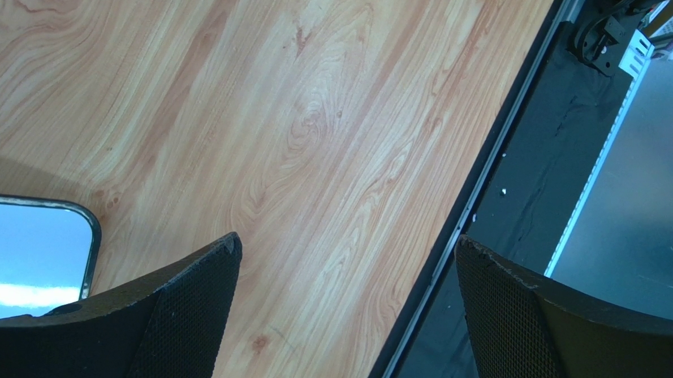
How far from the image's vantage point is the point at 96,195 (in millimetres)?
278

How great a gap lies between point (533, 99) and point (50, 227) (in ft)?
1.42

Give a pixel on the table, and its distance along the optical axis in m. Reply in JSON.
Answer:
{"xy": [322, 116], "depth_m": 0.320}

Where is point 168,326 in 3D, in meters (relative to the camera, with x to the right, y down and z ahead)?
(-0.041, 0.034, 0.090)

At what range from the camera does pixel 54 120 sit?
26.5cm

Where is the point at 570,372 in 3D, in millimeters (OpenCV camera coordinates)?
(45, 36, 68)

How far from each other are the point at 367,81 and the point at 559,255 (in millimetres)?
299

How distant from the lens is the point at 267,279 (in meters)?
0.32

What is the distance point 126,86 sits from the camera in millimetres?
276

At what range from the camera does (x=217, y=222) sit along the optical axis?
305 mm

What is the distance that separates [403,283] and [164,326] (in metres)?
0.30

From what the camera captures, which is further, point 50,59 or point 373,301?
point 373,301

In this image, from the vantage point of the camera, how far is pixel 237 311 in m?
0.32

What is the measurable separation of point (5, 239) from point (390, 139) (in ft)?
0.93

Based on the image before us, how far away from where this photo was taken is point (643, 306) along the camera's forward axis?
1.522 ft

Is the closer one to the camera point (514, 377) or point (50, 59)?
point (514, 377)

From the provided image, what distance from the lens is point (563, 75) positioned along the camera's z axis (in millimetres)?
385

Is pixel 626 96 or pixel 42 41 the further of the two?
pixel 626 96
